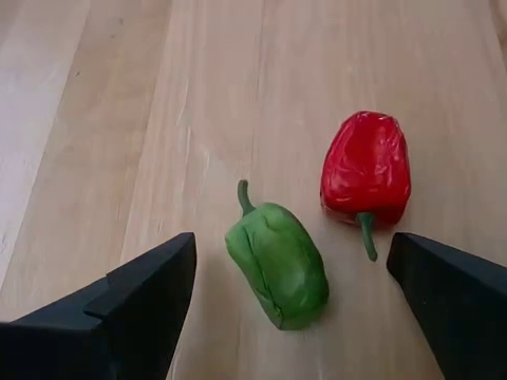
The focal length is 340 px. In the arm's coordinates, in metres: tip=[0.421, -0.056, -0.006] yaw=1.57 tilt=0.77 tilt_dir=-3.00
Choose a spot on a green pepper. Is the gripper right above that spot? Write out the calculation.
Green pepper: at (277, 263)
Where the gripper would land: (294, 253)
Error right in the image ≈ -0.004 m
Error up in the image ≈ -0.007 m
Image right, in the arm's axes = (cos(yaw), sin(yaw)) = (cos(1.57), sin(1.57)) = (0.001, 1.000)
Image up, in the arm's axes = (-sin(yaw), cos(yaw)) = (-1.000, 0.001)
Move = error right × image right + error up × image up = -0.004 × (0.001, 1.000) + (-0.007) × (-1.000, 0.001) = (0.007, -0.004) m
New position = tip + move = (0.421, -0.056) + (0.007, -0.004) = (0.428, -0.060) m
Distance to move = √(0.007² + (-0.004)²) = 0.008 m
Lined up (within 0.02 m)? 0.008 < 0.02, so yes
